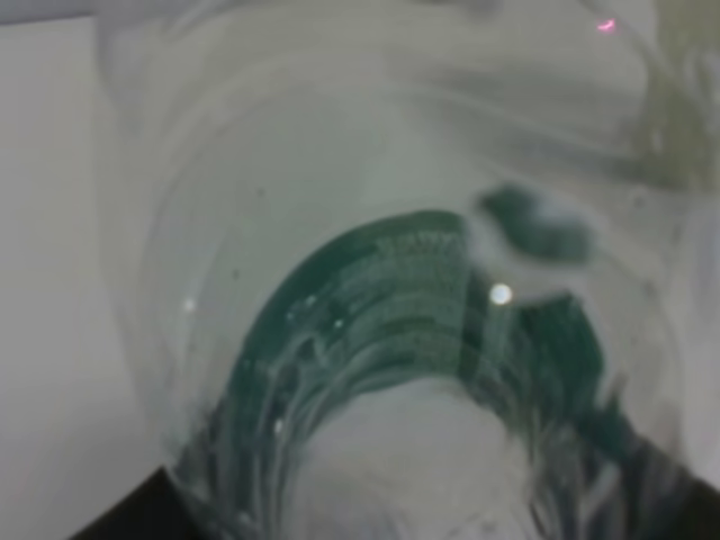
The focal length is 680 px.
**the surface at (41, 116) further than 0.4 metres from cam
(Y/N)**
N.

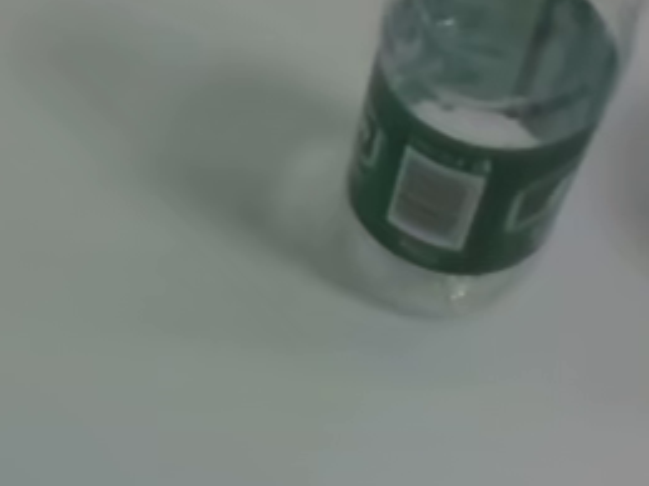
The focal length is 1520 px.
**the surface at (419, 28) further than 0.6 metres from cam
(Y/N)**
N.

